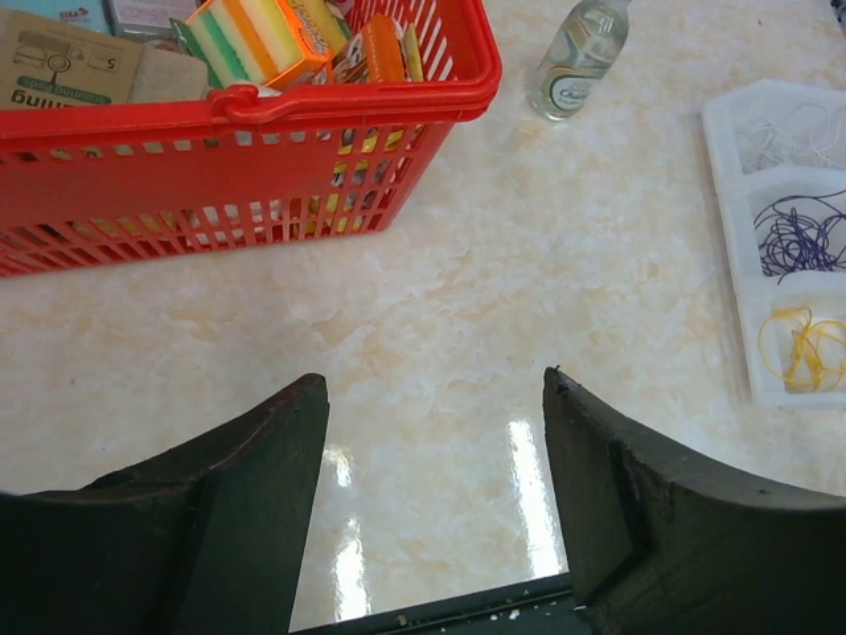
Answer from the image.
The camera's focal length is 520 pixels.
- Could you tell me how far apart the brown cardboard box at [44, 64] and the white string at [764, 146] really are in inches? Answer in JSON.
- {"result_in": 28.0}
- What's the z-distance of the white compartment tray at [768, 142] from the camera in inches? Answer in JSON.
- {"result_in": 24.2}
